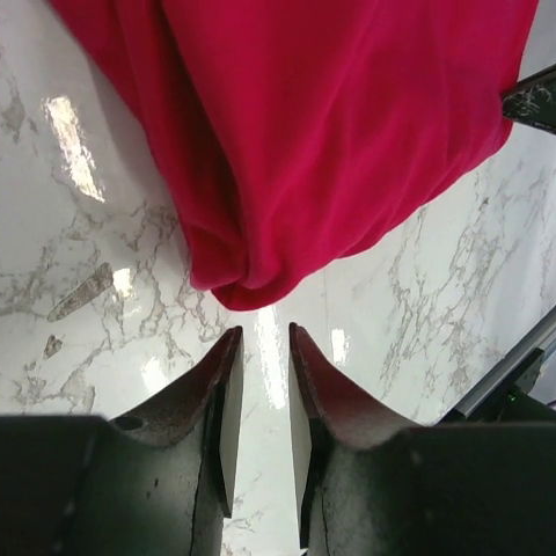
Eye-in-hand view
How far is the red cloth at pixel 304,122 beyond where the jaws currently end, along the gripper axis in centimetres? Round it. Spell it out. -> Five centimetres.
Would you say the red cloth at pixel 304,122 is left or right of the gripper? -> Right.
